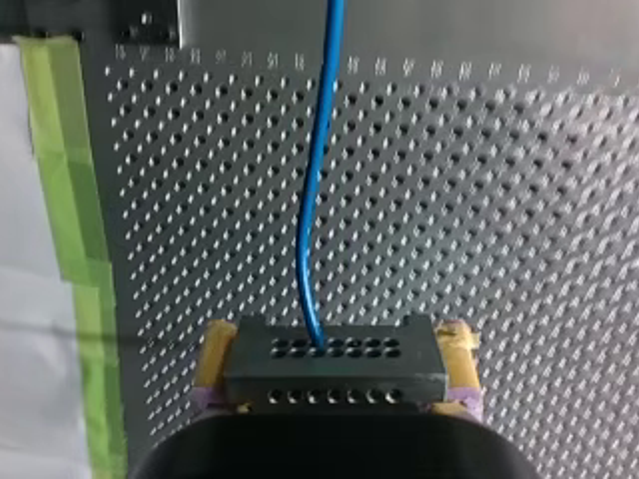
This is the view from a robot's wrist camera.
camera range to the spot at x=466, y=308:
50.0 centimeters
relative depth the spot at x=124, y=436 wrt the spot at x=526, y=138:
19.0 centimeters
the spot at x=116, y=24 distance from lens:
45.6 centimeters
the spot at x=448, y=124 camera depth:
44.4 centimeters
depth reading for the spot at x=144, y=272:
54.1 centimeters
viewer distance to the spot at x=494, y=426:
54.2 centimeters
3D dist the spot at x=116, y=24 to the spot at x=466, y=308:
35.1 centimeters
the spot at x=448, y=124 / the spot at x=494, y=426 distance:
28.0 centimeters
